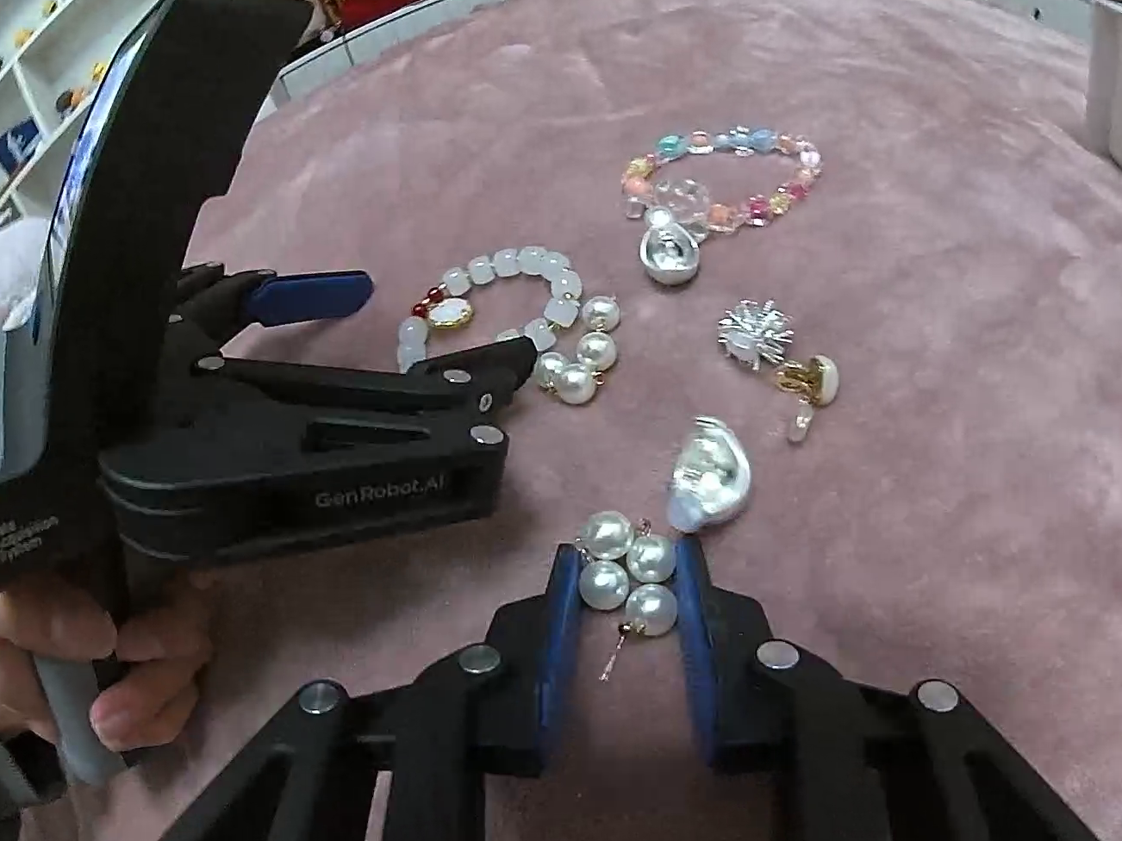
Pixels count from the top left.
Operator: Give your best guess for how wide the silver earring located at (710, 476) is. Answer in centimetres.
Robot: Probably around 1.8cm.
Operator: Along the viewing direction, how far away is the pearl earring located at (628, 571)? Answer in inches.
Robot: 4.4in or so.
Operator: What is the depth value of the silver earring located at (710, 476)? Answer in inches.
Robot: About 4.6in.
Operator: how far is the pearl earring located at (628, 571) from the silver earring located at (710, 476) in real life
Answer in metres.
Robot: roughly 0.028m
